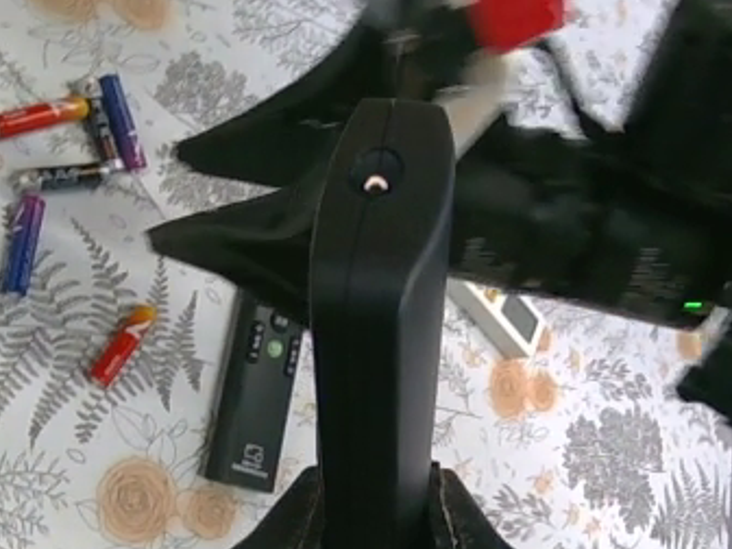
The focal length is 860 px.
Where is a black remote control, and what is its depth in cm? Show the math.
Position in the image: (266, 343)
Edges: (221, 386), (290, 400)
Apparent size = sqrt((290 - 221)^2 + (400 - 386)^2) = 70 px
Physical size: about 3.6 cm
Distance from the camera = focal length * physical size / apparent size = 860 * 3.6 / 70 = 44.2 cm
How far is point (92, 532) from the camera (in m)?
0.376
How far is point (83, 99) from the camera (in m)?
0.375
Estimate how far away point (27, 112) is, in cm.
35.7
